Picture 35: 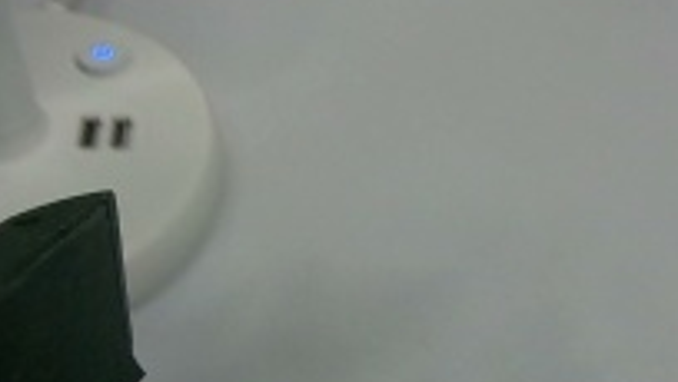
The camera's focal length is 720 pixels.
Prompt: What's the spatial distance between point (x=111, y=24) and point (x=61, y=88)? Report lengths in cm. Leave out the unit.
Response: 3.3

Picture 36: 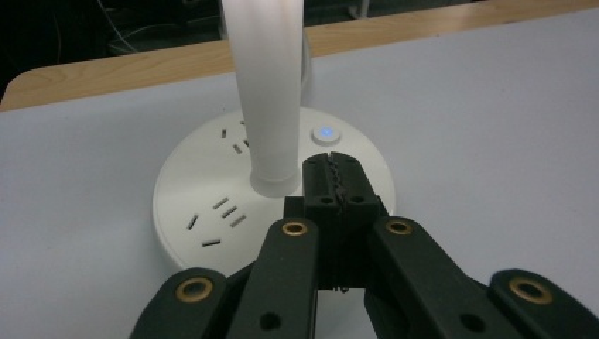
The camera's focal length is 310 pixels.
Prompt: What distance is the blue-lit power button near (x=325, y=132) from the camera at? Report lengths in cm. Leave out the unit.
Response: 16.6

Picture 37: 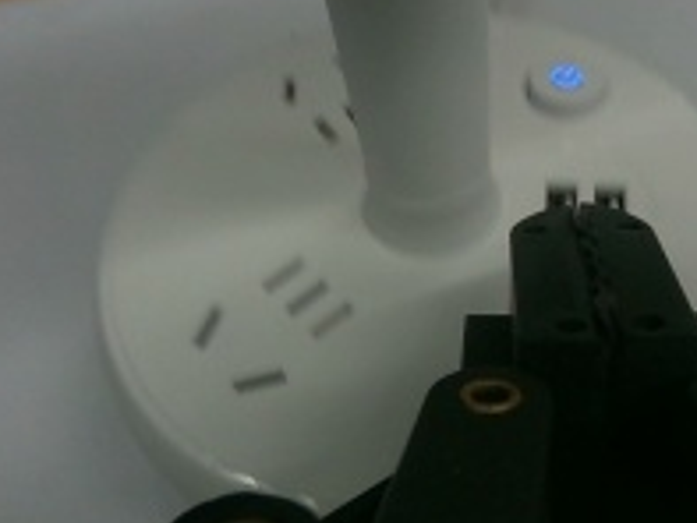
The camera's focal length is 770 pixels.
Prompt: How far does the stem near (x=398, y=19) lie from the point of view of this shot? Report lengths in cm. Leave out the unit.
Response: 9.5

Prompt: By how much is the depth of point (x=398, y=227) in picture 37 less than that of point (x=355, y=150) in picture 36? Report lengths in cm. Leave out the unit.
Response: 3.4

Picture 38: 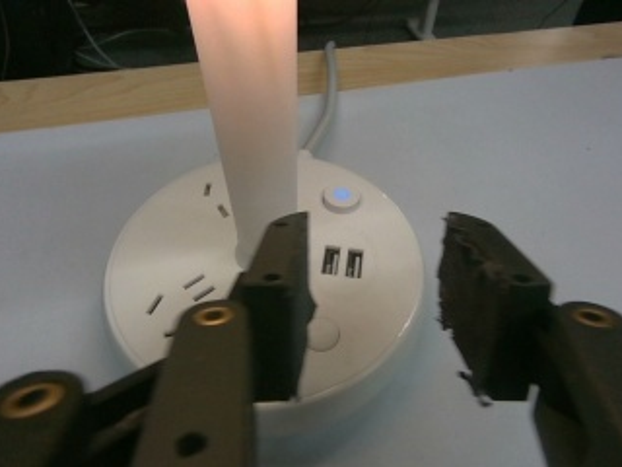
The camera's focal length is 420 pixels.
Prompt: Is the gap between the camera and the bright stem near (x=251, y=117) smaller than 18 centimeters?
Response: Yes.

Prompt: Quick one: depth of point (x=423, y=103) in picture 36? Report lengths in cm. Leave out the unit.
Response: 23.6

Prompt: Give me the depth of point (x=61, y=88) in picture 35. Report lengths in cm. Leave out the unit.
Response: 22.7

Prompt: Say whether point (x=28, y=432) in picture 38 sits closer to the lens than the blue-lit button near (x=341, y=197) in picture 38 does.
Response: Yes.

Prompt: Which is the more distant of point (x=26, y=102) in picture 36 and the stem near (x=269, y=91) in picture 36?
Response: point (x=26, y=102) in picture 36

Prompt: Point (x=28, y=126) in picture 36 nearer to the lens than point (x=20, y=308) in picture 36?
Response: No.

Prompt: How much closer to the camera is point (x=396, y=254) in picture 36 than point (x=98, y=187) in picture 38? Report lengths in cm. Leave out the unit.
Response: 15.7

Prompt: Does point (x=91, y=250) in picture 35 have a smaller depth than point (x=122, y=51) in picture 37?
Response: Yes.

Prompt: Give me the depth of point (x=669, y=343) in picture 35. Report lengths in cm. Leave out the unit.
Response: 22.5

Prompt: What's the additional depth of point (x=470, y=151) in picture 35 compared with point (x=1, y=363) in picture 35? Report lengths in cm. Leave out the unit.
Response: 20.3

